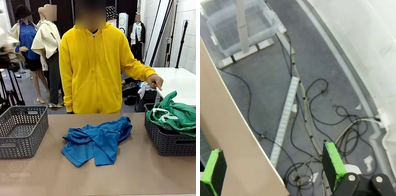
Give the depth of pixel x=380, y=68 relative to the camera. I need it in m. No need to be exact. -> 1.2 metres
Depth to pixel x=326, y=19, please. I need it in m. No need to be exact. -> 1.5 metres
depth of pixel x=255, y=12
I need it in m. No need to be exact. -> 1.5 metres
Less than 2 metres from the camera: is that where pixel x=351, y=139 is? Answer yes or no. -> yes
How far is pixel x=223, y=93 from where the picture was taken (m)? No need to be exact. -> 0.5 metres
